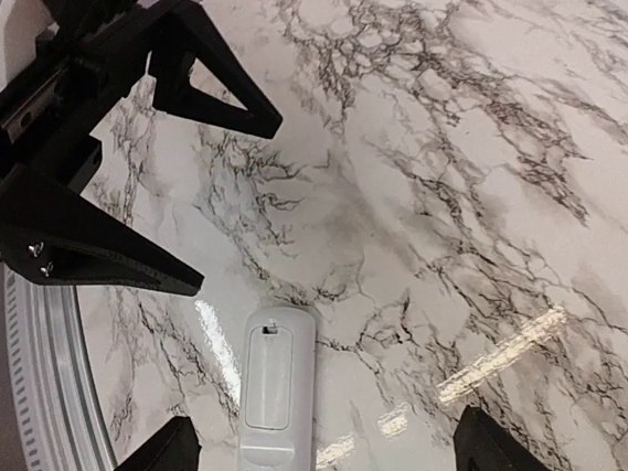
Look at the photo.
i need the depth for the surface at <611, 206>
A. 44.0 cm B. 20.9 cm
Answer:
B
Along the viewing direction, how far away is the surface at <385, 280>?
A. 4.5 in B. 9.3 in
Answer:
B
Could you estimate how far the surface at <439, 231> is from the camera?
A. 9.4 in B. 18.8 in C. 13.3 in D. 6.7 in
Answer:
A
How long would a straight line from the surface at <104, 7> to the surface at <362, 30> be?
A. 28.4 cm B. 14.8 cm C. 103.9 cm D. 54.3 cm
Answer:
A
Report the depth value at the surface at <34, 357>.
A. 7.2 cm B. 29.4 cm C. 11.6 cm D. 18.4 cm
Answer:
B
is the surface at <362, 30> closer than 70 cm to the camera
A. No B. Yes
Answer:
B
